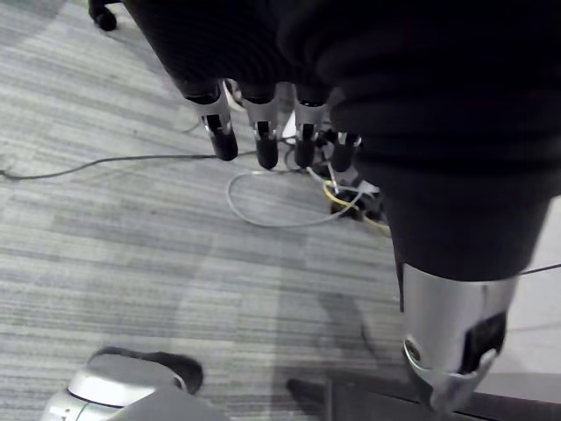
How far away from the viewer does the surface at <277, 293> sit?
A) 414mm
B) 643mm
B) 643mm
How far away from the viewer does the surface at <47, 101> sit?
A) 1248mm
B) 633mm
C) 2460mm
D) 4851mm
B) 633mm
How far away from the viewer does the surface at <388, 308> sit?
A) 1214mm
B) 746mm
B) 746mm
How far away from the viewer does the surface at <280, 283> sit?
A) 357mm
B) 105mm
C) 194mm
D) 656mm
D) 656mm
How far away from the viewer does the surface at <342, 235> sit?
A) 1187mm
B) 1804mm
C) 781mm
C) 781mm
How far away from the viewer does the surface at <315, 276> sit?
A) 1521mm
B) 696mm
B) 696mm
